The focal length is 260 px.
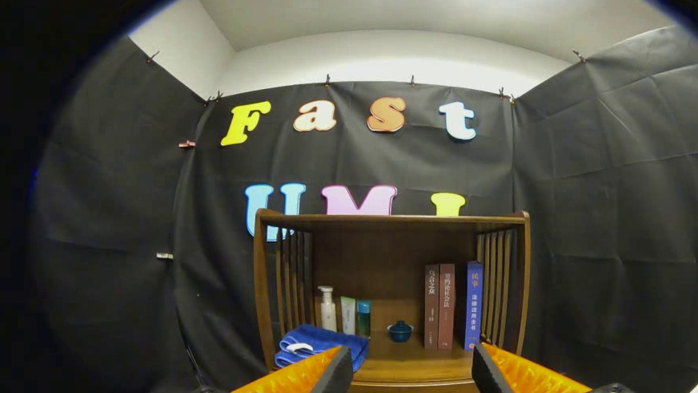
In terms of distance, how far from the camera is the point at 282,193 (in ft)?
4.090

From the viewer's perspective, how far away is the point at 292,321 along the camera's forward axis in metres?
0.611

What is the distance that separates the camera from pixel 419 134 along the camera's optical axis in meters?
1.257

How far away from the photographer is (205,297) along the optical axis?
3.808 feet

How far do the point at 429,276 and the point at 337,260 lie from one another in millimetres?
318

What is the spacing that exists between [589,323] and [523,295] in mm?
575

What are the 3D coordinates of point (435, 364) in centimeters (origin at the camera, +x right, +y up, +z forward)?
(17.4, -42.9, 44.9)

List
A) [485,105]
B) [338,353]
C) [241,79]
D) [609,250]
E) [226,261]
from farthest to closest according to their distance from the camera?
[241,79] → [485,105] → [226,261] → [609,250] → [338,353]

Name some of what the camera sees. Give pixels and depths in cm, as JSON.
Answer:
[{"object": "small dark blue lidded pot", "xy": [399, 332], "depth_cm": 60.2}, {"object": "white pump bottle", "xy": [326, 309], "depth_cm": 66.5}, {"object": "folded blue towel", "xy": [319, 342], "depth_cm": 50.5}, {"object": "countertop", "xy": [409, 365], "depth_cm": 46.1}]

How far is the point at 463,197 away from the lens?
1108 millimetres

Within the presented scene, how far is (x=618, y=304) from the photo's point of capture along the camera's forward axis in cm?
41.9

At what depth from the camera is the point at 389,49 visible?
158.0cm

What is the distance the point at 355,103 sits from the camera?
1.386m

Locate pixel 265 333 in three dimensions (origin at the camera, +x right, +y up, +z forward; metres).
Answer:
(-0.195, -0.307, 0.461)

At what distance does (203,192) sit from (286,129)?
1.912 ft

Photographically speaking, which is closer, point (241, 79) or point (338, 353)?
point (338, 353)

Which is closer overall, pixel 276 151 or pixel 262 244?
pixel 262 244

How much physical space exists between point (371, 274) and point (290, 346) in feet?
1.260
